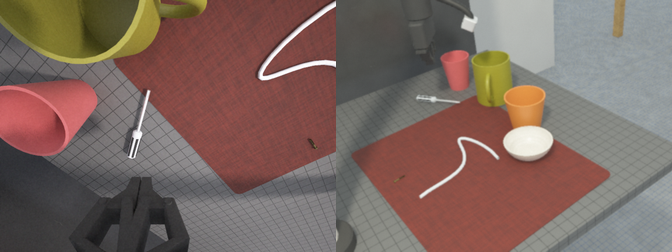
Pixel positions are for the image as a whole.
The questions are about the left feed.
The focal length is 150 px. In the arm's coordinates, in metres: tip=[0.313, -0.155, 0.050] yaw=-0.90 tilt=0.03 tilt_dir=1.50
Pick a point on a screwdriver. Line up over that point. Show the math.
Screwdriver: at (137, 132)
Going straight down, the gripper lands at: (155, 119)
Offset right in the picture ≈ -0.026 m
Offset up in the picture ≈ -0.015 m
Picture right, in the arm's axes = (cos(yaw), sin(yaw)) = (cos(-0.90), sin(-0.90)) = (0.622, -0.783)
Picture up, in the arm's axes = (-sin(yaw), cos(yaw)) = (0.783, 0.622)
Move = offset right * picture right + offset up * picture up = -0.026 * (0.622, -0.783) + (-0.015) * (0.783, 0.622) = (-0.028, 0.011) m
Goal = tip + move = (0.313, -0.155) + (-0.028, 0.011) = (0.285, -0.144) m
Distance to move = sqrt((-0.028)^2 + 0.011^2) = 0.030 m
Already lined up (within 0.02 m)? 0.030 >= 0.02, so no
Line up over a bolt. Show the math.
Bolt: at (313, 144)
Going straight down, the gripper lands at: (155, 119)
Offset right in the picture ≈ 0.250 m
Offset up in the picture ≈ -0.037 m
Picture right, in the arm's axes = (cos(yaw), sin(yaw)) = (cos(-0.90), sin(-0.90)) = (0.622, -0.783)
Picture up, in the arm's axes = (-sin(yaw), cos(yaw)) = (0.783, 0.622)
Move = offset right * picture right + offset up * picture up = 0.250 * (0.622, -0.783) + (-0.037) * (0.783, 0.622) = (0.127, -0.219) m
Goal = tip + move = (0.313, -0.155) + (0.127, -0.219) = (0.440, -0.374) m
Distance to move = sqrt(0.127^2 + (-0.219)^2) = 0.253 m
Already lined up (within 0.02 m)? 0.253 >= 0.02, so no
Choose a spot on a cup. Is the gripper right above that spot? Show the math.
Cup: at (39, 119)
Going straight down, the gripper lands at: (155, 119)
Offset right in the picture ≈ -0.131 m
Offset up in the picture ≈ 0.021 m
Picture right, in the arm's axes = (cos(yaw), sin(yaw)) = (cos(-0.90), sin(-0.90)) = (0.622, -0.783)
Picture up, in the arm's axes = (-sin(yaw), cos(yaw)) = (0.783, 0.622)
Move = offset right * picture right + offset up * picture up = -0.131 * (0.622, -0.783) + 0.021 * (0.783, 0.622) = (-0.065, 0.116) m
Goal = tip + move = (0.313, -0.155) + (-0.065, 0.116) = (0.248, -0.039) m
Distance to move = sqrt((-0.065)^2 + 0.116^2) = 0.133 m
Lined up (within 0.02 m)? 0.133 >= 0.02, so no
